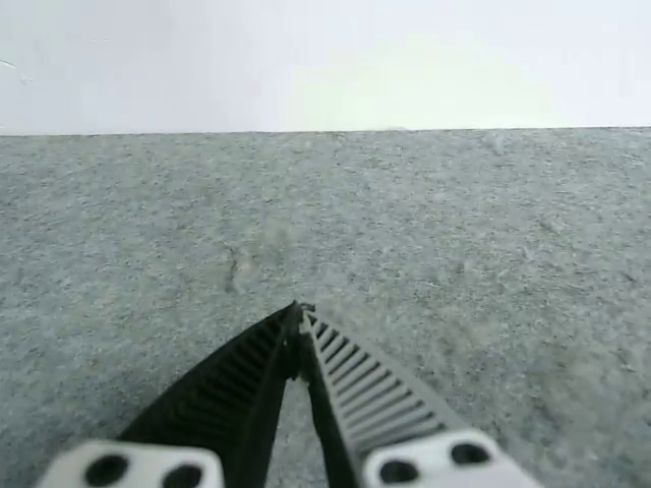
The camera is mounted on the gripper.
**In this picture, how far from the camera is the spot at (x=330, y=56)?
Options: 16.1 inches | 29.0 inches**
16.1 inches

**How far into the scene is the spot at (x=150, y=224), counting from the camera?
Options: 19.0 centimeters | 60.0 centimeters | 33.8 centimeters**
33.8 centimeters

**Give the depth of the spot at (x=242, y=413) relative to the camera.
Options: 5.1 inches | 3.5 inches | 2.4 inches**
3.5 inches

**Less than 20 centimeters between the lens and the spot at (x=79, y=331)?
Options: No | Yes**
No

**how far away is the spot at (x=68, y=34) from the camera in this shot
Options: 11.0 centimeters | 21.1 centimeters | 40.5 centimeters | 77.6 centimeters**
40.5 centimeters

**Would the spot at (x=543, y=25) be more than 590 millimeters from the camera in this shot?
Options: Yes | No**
No

